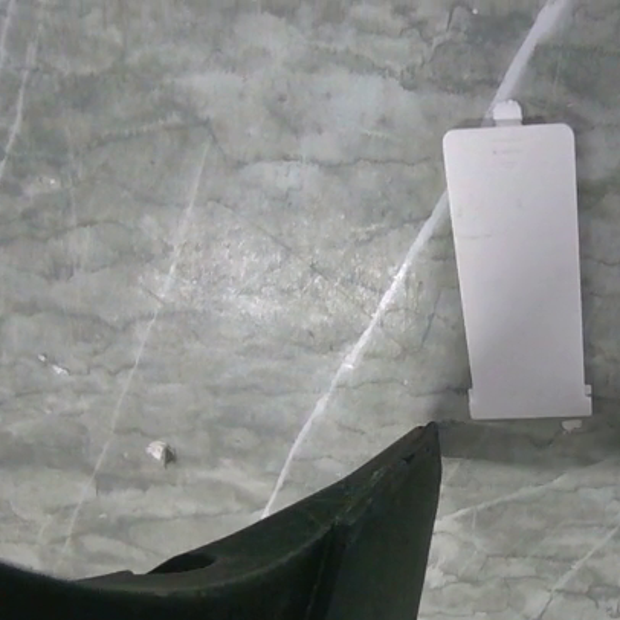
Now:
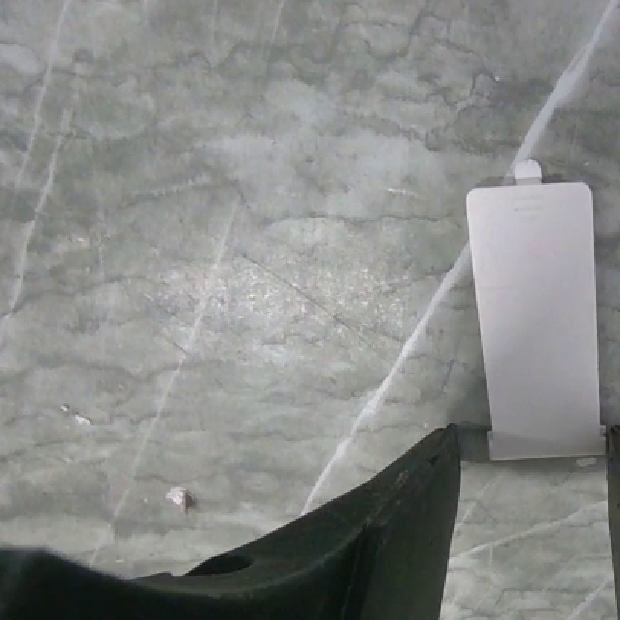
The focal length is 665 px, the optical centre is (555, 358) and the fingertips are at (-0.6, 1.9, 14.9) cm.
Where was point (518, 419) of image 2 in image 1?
[499, 377]
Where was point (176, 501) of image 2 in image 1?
[156, 456]
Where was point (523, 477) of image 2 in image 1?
[506, 438]
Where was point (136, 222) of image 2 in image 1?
[107, 163]
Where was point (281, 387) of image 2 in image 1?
[259, 339]
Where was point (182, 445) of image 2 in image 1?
[161, 398]
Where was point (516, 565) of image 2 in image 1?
[501, 531]
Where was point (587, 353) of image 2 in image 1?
[570, 309]
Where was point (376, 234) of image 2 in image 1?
[352, 178]
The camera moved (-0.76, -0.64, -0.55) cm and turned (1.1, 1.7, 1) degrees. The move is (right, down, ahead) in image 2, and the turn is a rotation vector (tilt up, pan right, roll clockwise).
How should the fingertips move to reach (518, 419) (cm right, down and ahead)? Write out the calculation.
In image 1: (499, 377)
Lens distortion: small
Corrected for the turn = (499, 377) rotated by (-1.1, -1.7, -1) degrees = (479, 391)
Shift in x = 479 - 518 = -39 px
Pixels from centre = 479 - 555 = -76 px
Depth = (focal length * move right - pixels from centre * move ahead) / shift = (665 * (-0.76) - (-76) * (-0.55)) / (-39) = (-505.4 - 41.8) / (-39) = -547.2 / (-39) = 14.0 cm
Right of the camera = (x - centre x) * depth / focal length = (518 - 555) * 14.0 / 665 = -0.8 cm
Down from the camera = (y - centre y) * depth / focal length = (419 - 358) * 14.0 / 665 = 1.3 cm
Offset = (right, down, depth) - fingertips = (-0.8, 1.3, 14.0) - (-0.6, 1.9, 14.9) = (-0.2, -0.6, -0.9) cm
Between the fingers? maybe
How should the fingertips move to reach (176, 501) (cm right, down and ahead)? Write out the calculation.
In image 1: (156, 456)
Lens distortion: small
Corrected for the turn = (156, 456) rotated by (-1.1, -1.7, -1) degrees = (129, 478)
Shift in x = 129 - 176 = -47 px
Pixels from centre = 129 - 555 = -426 px
Depth = (focal length * move right - pixels from centre * move ahead) / shift = (665 * (-0.76) - (-426) * (-0.55)) / (-47) = (-505.4 - 234.3) / (-47) = -739.7 / (-47) = 15.7 cm
Right of the camera = (x - centre x) * depth / focal length = (176 - 555) * 15.7 / 665 = -8.9 cm
Down from the camera = (y - centre y) * depth / focal length = (501 - 358) * 15.7 / 665 = 3.4 cm
Offset = (right, down, depth) - fingertips = (-8.9, 3.4, 15.7) - (-0.6, 1.9, 14.9) = (-8.3, 1.5, 0.8) cm
Between the fingers? no
